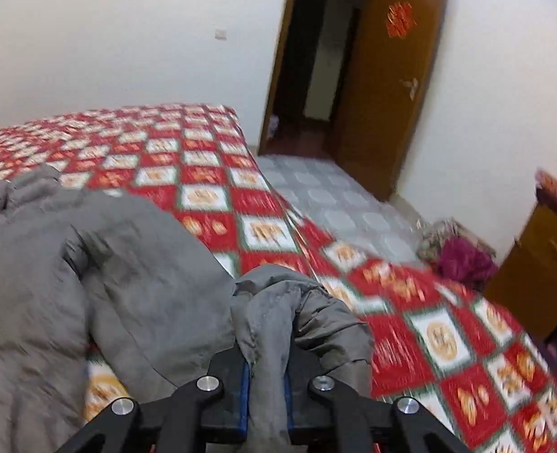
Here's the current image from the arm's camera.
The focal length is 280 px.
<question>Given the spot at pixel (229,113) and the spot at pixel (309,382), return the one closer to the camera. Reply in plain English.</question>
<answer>The spot at pixel (309,382) is the nearer one.</answer>
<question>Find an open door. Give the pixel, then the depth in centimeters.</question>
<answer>(389,80), 194.0 cm</answer>
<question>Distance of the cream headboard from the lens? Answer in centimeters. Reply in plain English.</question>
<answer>This photo doesn't show any cream headboard.</answer>
